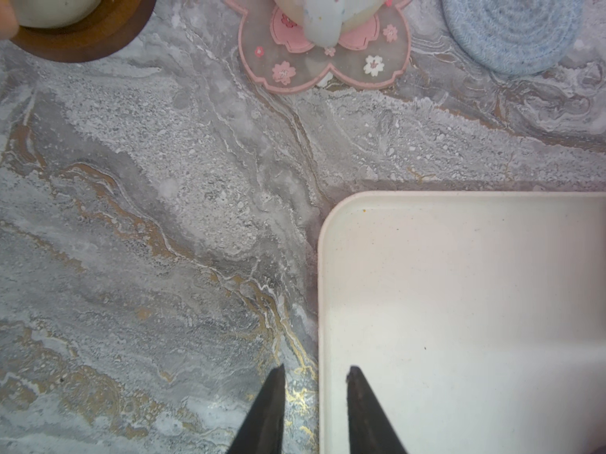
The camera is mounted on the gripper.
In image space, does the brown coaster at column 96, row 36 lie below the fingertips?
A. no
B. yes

A

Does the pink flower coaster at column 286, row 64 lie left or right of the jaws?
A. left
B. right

A

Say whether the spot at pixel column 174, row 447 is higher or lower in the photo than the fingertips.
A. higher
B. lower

B

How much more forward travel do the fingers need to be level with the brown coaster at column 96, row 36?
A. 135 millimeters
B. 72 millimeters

A

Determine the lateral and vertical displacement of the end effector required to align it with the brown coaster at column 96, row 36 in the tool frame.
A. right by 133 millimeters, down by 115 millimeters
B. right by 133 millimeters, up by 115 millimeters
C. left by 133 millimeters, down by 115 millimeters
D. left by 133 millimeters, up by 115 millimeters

D

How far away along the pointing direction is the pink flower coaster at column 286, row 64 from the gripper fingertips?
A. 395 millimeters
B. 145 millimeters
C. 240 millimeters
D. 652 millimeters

B

